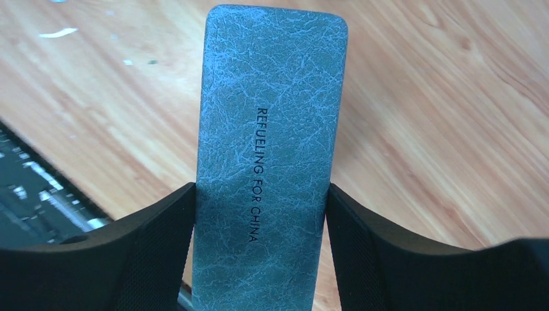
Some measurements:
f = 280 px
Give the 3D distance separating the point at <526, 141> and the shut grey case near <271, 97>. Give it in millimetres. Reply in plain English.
My estimate is 277mm.
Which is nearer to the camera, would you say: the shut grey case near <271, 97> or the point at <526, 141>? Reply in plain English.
Should be the shut grey case near <271, 97>.
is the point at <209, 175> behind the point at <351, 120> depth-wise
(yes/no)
No.
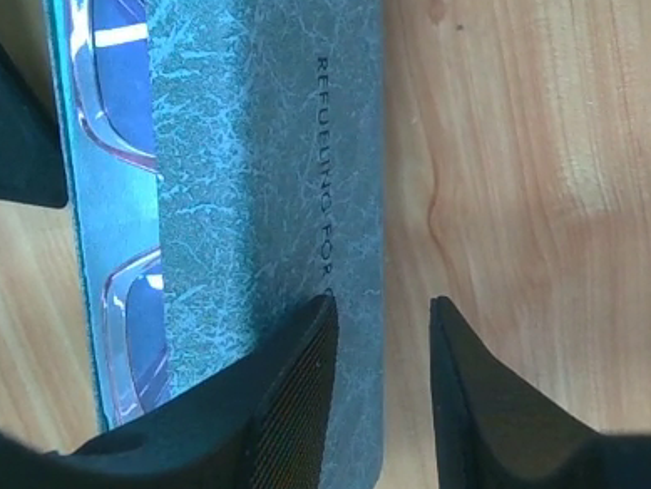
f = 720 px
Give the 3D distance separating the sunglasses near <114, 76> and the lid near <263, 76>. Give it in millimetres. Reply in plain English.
My estimate is 51mm.
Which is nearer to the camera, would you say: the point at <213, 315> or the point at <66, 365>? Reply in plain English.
Should be the point at <213, 315>.
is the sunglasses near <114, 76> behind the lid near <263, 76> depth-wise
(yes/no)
Yes.
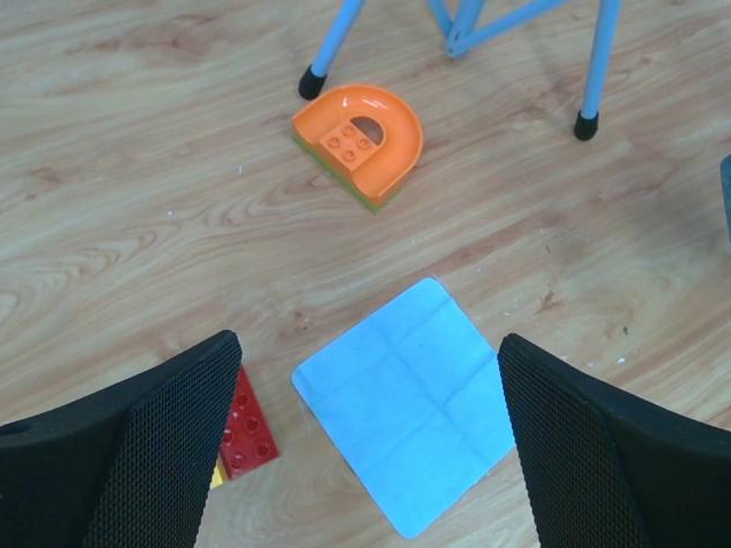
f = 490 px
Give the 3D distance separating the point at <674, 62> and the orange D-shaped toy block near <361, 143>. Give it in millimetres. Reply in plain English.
My estimate is 355mm.
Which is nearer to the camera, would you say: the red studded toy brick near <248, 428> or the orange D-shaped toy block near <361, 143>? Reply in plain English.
Should be the red studded toy brick.
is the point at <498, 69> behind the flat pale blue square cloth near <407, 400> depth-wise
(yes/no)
Yes.
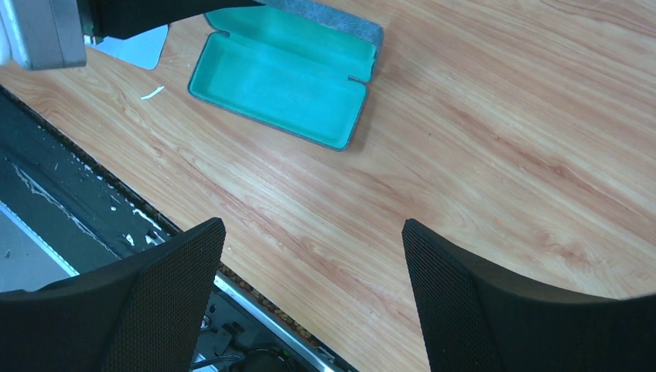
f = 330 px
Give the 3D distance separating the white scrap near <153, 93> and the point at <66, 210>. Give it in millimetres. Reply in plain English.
My estimate is 190mm.
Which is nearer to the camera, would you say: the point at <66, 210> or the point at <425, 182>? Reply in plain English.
Should be the point at <425, 182>.
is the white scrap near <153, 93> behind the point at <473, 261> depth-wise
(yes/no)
Yes.
